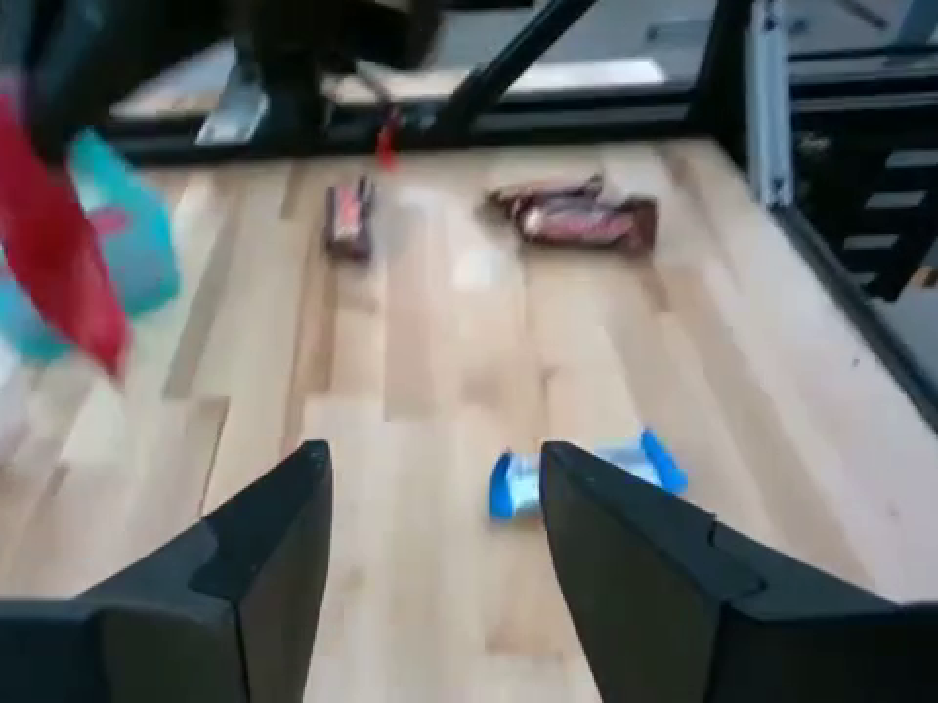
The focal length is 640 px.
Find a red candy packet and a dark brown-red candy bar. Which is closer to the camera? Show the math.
Red candy packet: at (47, 233), depth ~ 17.3 cm
Dark brown-red candy bar: at (585, 223), depth ~ 42.6 cm
Comparison: 17.3 < 42.6
Closer to the camera: red candy packet
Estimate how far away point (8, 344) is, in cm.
38.6
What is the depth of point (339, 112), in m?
0.573
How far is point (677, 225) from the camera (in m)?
0.450
